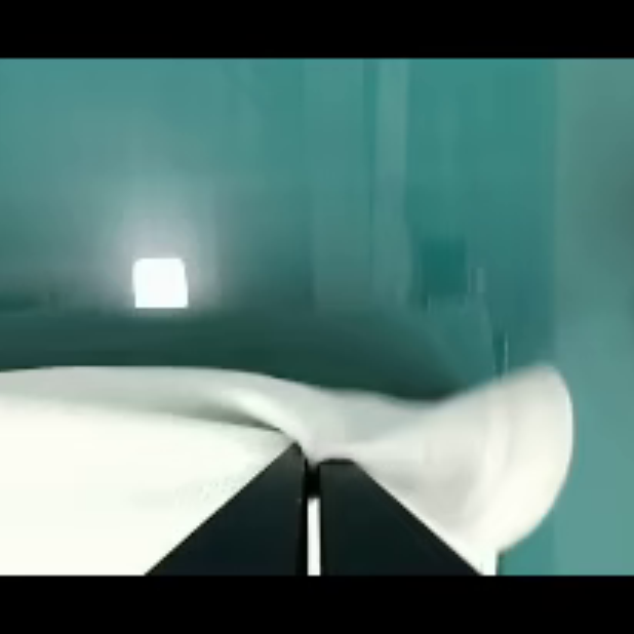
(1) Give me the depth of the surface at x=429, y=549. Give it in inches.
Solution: 4.3 inches
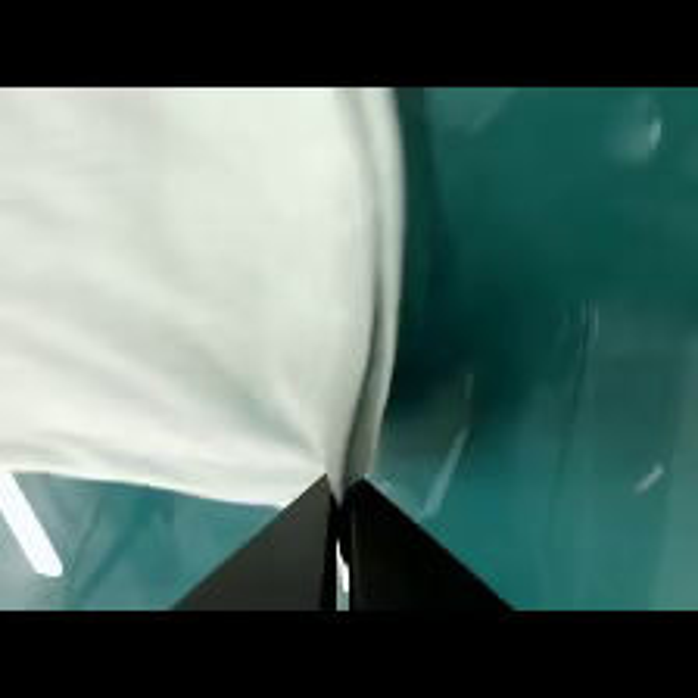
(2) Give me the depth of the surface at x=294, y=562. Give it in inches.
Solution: 4.7 inches
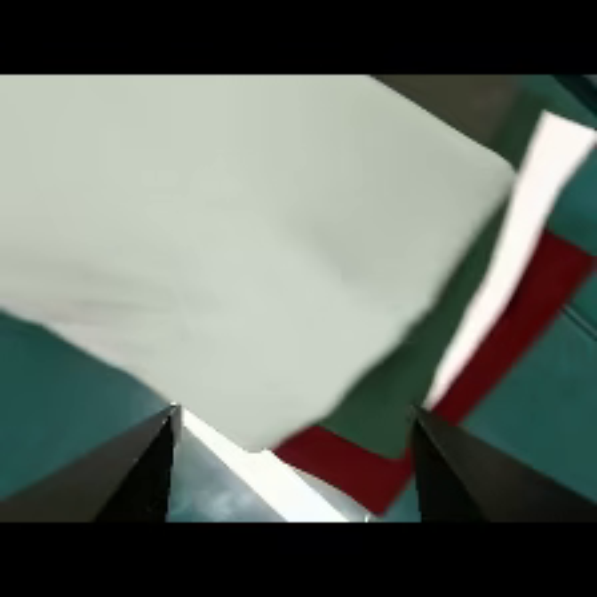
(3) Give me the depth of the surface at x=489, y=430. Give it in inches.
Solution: 15.1 inches
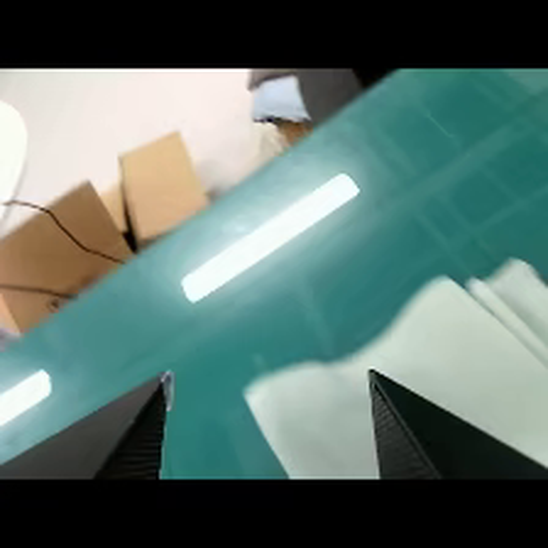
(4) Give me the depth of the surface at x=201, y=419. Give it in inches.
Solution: 17.5 inches
